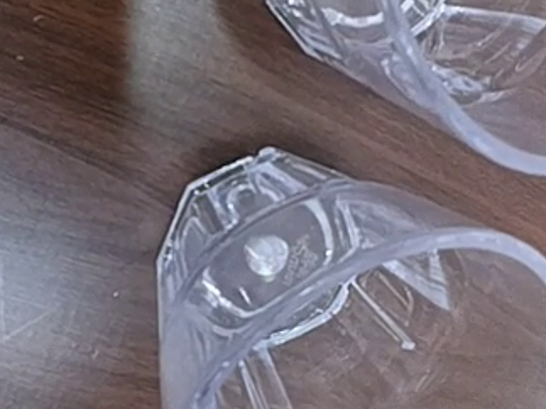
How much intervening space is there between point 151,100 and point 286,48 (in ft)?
0.135

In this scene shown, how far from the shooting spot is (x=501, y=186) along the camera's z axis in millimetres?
200

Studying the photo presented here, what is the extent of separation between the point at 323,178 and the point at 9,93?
9.4cm

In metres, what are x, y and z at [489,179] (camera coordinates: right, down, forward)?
(0.078, -0.007, 0.197)

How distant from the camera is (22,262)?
0.513 ft

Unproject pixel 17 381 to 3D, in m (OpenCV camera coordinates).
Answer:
(-0.081, 0.060, 0.169)

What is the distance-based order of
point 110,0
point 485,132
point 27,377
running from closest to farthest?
1. point 485,132
2. point 110,0
3. point 27,377

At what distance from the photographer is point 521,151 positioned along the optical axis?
0.283 ft

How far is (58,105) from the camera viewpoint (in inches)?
5.71

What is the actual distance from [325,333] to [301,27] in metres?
0.096

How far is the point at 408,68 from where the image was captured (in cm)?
7.8

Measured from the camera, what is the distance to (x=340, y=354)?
180 millimetres

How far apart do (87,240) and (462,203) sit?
0.415 feet

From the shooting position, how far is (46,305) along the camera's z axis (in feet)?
0.535

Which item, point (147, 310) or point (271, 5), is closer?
point (271, 5)

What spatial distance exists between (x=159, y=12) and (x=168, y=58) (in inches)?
0.50

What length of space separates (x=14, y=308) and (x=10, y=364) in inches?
0.85

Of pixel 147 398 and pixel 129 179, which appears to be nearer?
pixel 129 179

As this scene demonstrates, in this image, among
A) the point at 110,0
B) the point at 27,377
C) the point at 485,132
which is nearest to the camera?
the point at 485,132

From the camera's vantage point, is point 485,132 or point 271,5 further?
point 271,5

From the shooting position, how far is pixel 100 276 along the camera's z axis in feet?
0.541

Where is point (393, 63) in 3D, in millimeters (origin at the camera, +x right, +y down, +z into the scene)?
(18, -20, 81)

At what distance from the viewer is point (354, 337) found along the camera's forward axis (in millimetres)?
180
